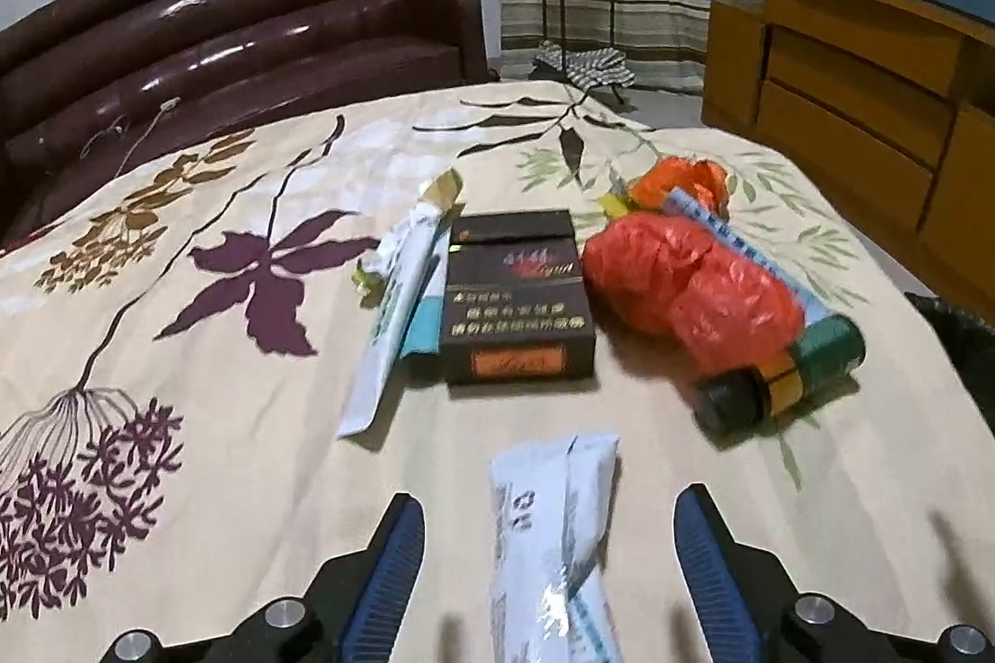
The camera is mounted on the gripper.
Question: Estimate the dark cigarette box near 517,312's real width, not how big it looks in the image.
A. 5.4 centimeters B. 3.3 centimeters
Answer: A

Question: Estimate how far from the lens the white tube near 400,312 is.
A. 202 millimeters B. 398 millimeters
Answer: A

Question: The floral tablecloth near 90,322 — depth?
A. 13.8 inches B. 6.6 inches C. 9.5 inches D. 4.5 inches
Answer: C

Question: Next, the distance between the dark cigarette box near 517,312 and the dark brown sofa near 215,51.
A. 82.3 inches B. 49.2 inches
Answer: A

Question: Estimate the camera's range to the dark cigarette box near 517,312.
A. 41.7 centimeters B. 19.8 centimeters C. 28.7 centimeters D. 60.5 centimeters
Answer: B

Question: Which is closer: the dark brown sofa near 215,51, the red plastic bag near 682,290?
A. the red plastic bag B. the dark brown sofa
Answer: A

